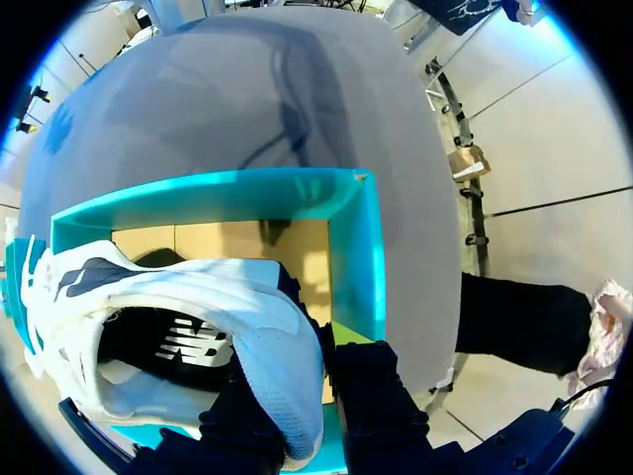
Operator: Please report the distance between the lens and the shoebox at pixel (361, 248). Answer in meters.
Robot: 0.154
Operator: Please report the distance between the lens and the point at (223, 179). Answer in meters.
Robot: 0.124
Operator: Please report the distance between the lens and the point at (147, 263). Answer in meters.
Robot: 0.231
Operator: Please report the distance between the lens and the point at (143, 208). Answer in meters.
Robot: 0.147
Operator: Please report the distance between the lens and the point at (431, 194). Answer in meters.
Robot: 0.301
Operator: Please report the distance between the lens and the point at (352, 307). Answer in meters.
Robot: 0.183
